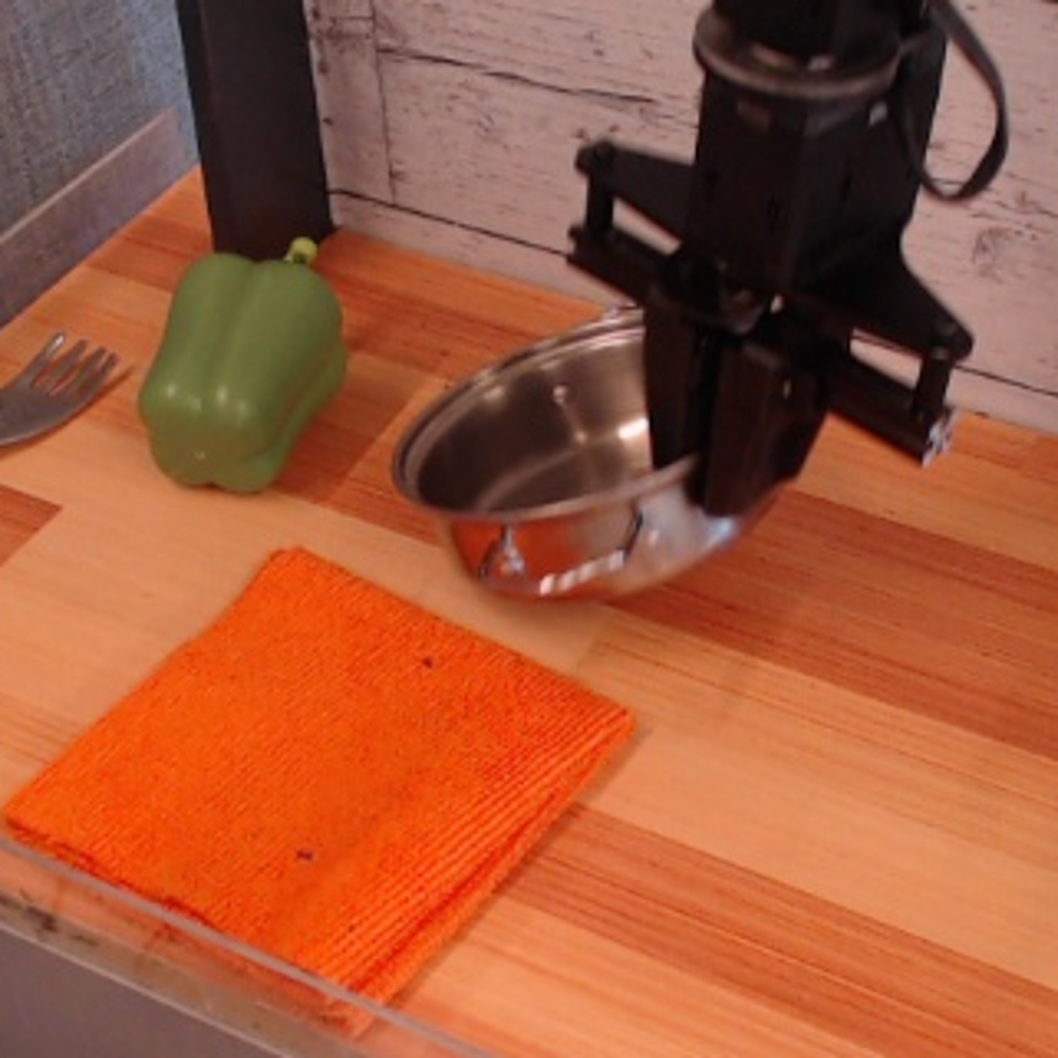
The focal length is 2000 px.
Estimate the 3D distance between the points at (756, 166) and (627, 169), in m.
0.046
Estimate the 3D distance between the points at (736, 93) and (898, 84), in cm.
3.9
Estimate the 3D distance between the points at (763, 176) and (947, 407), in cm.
6.1
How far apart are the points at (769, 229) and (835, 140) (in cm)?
2.2
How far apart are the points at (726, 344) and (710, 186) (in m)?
0.040
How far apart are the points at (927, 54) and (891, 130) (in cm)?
1.6
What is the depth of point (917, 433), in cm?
41.2
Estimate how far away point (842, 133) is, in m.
0.394
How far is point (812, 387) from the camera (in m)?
0.426
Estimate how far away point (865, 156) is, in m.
0.406
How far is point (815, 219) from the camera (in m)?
0.403
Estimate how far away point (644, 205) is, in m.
0.427
